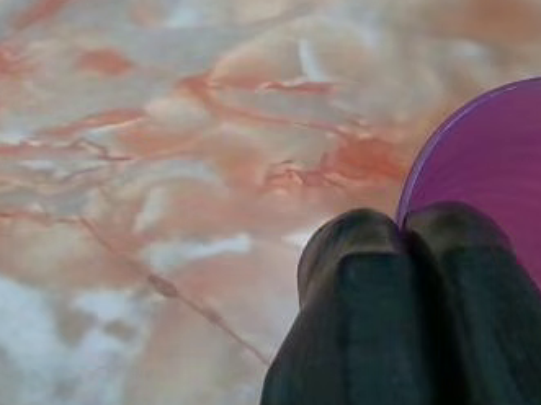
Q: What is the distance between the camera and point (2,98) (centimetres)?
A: The camera is separated from point (2,98) by 29.0 cm.
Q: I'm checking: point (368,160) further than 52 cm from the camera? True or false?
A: false
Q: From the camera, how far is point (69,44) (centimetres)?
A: The distance from the camera to point (69,44) is 31.6 cm.
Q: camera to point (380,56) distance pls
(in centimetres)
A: The estimated depth of point (380,56) from the camera is 30.5 cm.
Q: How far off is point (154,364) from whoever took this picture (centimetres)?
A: Measured from the camera, point (154,364) is 20.1 cm away.
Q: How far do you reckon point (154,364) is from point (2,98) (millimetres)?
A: Going straight from point (154,364) to point (2,98) covers 151 mm.
